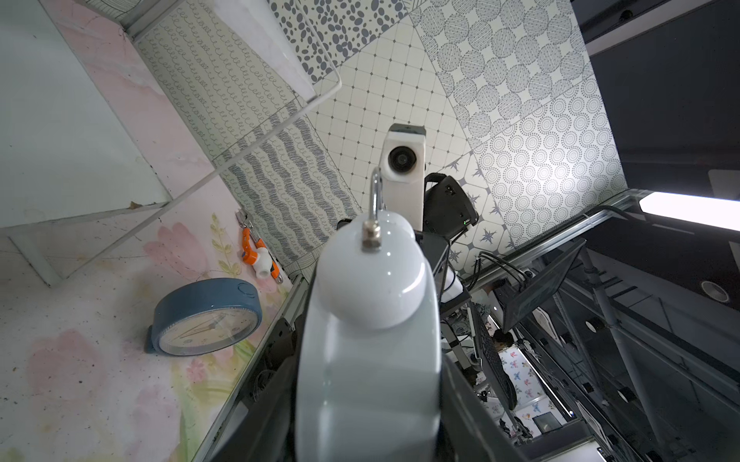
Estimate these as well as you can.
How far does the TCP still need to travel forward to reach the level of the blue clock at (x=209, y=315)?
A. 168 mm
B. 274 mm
A
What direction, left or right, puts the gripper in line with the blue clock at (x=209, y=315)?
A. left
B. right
A
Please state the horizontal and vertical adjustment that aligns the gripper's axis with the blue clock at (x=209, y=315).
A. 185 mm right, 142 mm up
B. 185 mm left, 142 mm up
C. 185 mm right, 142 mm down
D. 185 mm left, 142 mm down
D
